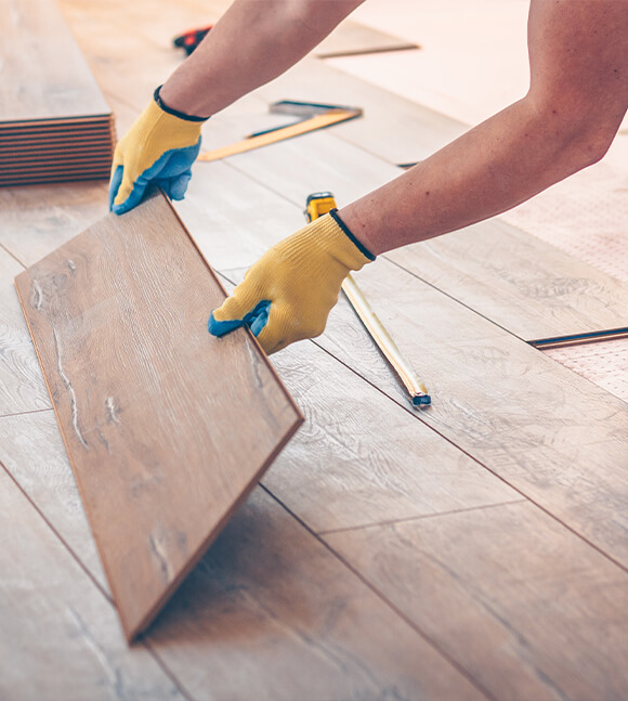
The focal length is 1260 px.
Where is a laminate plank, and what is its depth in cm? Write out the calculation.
Location: (149, 398)
Opposite edges: (114, 216), (179, 583)
Apparent size = √((179 − 114)² + (583 − 216)²) = 373 px
Actual size ≈ 37.4 cm
Distance from the camera = focal length × actual size / apparent size = 1260 × 37.4 / 373 = 126.3 cm
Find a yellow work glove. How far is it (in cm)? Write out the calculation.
Location: (292, 285)
Opposite edges: (214, 335), (353, 235)
Apparent size = √((353 − 214)² + (335 − 235)²) = 171 px
Actual size ≈ 17.7 cm
Distance from the camera = focal length × actual size / apparent size = 1260 × 17.7 / 171 = 130.4 cm
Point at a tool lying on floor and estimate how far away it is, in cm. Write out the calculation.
Location: (369, 315)
Opposite edges: (311, 194), (419, 404)
Apparent size = √((419 − 311)² + (404 − 194)²) = 236 px
Actual size ≈ 29.2 cm
Distance from the camera = focal length × actual size / apparent size = 1260 × 29.2 / 236 = 155.9 cm
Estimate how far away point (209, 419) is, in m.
1.199
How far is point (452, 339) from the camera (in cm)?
155.6
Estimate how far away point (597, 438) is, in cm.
137.5
